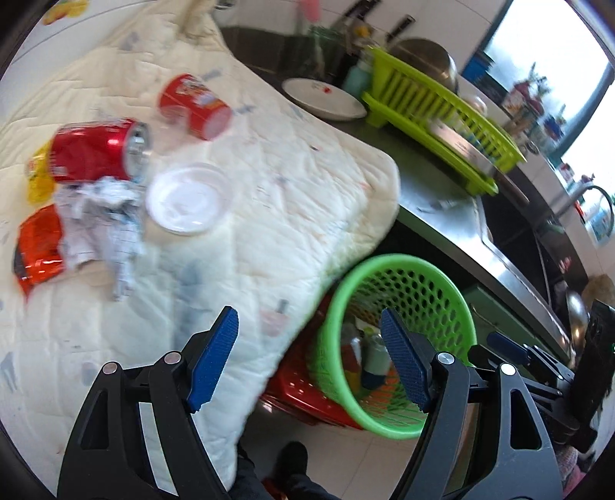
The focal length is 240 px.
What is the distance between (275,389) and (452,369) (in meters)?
0.48

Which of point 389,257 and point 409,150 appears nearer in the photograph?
point 389,257

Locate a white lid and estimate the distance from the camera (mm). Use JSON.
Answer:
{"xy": [188, 198], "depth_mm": 235}

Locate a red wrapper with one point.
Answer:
(39, 246)

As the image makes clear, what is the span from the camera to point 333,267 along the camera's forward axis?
0.34 metres

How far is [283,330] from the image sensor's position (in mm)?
204

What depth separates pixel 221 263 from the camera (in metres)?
0.21

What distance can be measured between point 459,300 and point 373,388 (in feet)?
0.82

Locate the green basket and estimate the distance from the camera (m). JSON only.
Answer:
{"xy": [404, 277], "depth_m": 0.383}

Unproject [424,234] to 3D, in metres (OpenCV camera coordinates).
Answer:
(0.198, -0.024, 0.373)

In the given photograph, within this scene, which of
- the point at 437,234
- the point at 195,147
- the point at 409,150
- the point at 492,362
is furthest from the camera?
the point at 409,150

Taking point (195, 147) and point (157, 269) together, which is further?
point (195, 147)

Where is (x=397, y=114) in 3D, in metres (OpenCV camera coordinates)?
(0.190, -0.288, 0.428)

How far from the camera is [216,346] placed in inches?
3.41

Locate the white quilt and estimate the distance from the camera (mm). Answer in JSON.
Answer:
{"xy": [269, 200], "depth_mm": 265}

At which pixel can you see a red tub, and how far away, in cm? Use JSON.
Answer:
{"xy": [196, 106], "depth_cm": 24.4}

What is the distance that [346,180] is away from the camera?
324mm

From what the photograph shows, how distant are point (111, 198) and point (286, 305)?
17.7 centimetres

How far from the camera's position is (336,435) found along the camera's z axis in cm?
75.6

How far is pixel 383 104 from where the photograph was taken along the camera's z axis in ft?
1.41

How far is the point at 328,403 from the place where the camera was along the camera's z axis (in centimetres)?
42.7

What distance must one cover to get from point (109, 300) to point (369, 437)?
1.10 meters

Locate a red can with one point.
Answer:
(92,150)
